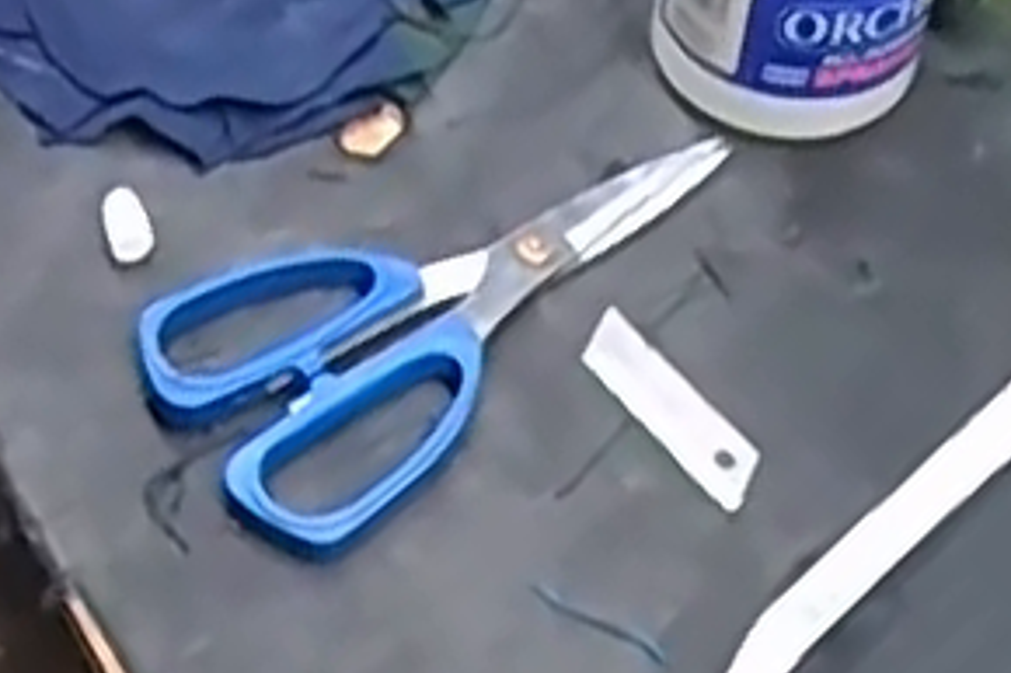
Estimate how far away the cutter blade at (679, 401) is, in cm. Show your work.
Edges: (592, 332), (749, 490)
True span parallel to the image plane ≈ 5.7 cm
Span in the image = √((749 - 592)² + (490 - 332)²) = 223 px
Focal length ≈ 1940 px
Distance from the camera = focal length · true span / span in the image = 1940 · 5.7 / 223 = 49.6 cm
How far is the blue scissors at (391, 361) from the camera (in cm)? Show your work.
Edges: (137, 323), (723, 164)
True span parallel to the image plane ≈ 16.2 cm
Span in the image = √((723 - 137)² + (323 - 164)²) = 607 px
Distance from the camera = focal length · true span / span in the image = 1940 · 16.2 / 607 = 51.8 cm
